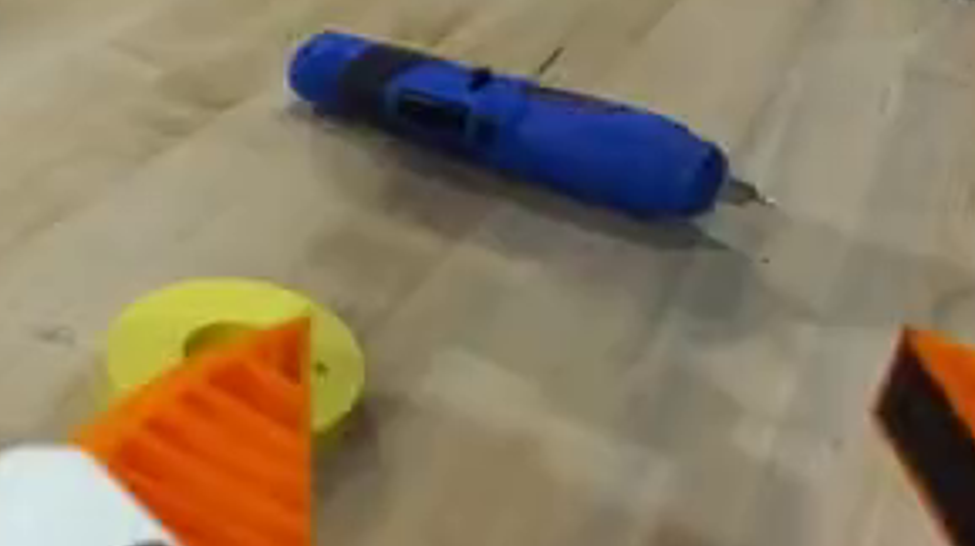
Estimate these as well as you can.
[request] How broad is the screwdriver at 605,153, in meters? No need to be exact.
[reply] Roughly 0.04 meters.
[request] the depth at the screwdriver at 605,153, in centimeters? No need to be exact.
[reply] Roughly 54 centimeters.
